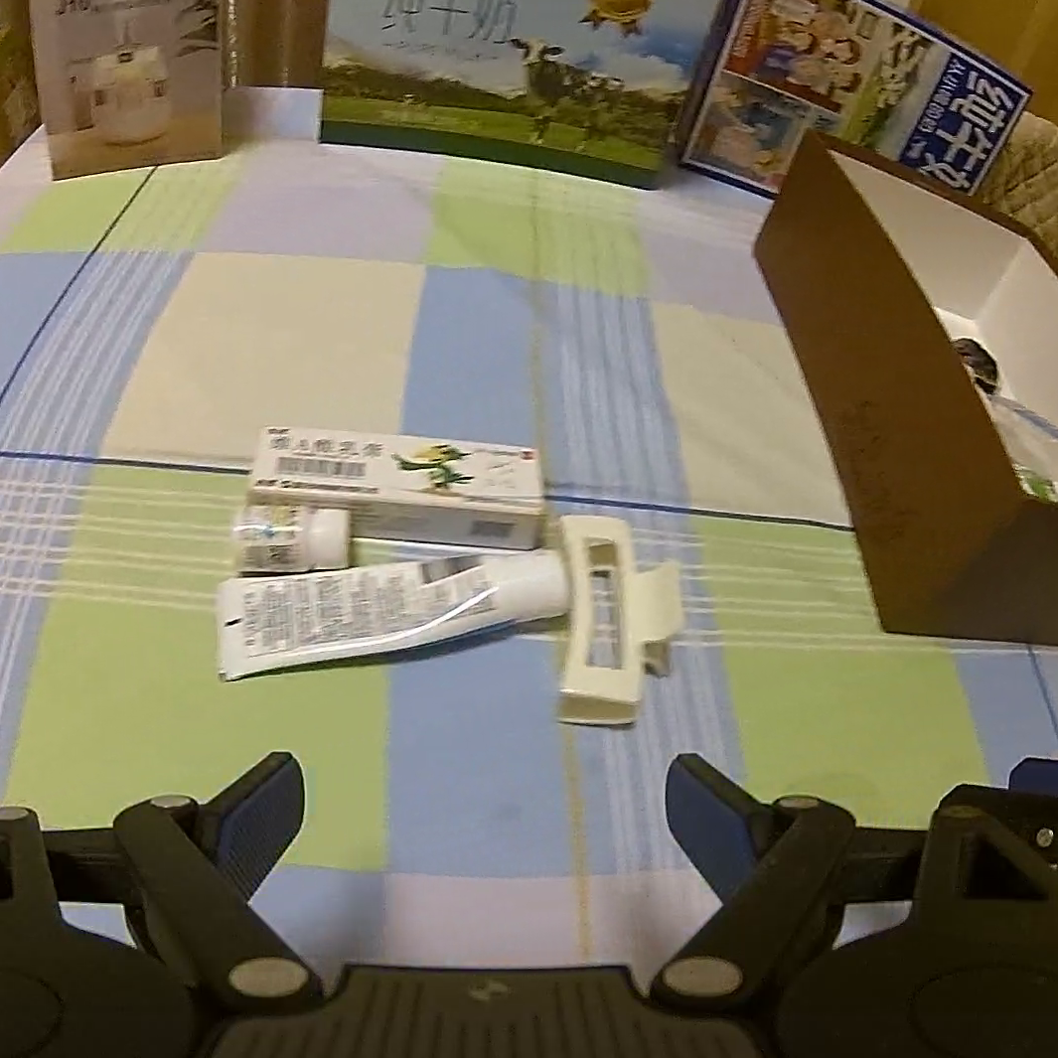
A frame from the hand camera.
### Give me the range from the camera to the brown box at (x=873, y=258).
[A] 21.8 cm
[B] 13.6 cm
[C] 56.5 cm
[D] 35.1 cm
D

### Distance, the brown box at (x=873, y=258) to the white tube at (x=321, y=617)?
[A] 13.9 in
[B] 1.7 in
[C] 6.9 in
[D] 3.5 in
A

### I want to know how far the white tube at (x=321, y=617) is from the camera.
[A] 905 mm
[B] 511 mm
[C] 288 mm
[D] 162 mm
C

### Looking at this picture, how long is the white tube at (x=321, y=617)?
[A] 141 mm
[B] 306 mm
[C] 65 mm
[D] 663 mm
A

